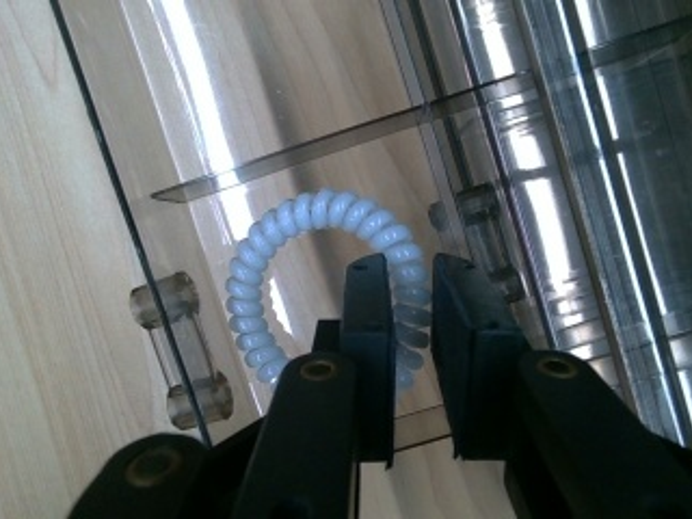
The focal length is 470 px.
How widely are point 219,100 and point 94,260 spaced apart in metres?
0.081

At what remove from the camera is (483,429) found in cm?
7.4

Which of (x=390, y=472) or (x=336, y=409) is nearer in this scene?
(x=336, y=409)

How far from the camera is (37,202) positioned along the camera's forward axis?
0.628 feet

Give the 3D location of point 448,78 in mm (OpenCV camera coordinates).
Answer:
(41, -72, 185)

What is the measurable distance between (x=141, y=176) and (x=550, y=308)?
17.3 centimetres

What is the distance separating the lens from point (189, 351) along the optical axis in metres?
0.110

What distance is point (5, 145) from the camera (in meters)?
0.190

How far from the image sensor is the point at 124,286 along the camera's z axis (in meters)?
0.193

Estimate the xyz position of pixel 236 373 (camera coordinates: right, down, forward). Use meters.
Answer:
(-0.044, 0.046, 0.194)

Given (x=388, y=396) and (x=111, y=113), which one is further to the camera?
(x=111, y=113)

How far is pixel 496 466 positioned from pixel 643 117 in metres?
0.156

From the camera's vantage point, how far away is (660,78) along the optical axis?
0.181 m

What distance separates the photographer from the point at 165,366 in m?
0.195

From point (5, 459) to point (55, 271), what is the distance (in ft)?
0.265

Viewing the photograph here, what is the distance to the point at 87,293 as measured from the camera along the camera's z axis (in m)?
0.193
